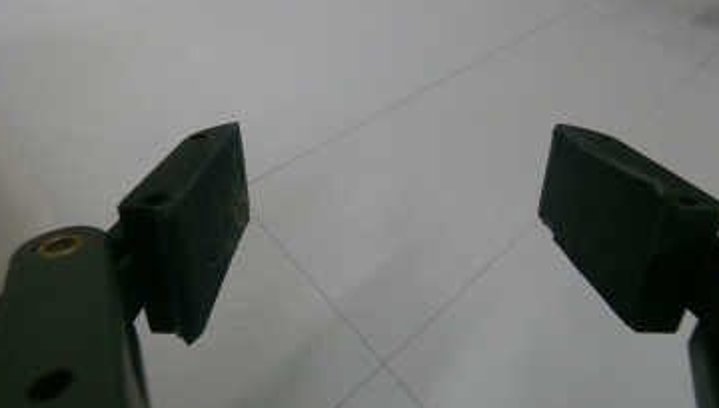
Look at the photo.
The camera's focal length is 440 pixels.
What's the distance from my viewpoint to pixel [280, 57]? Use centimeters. 24.3
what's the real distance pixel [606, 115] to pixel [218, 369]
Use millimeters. 235
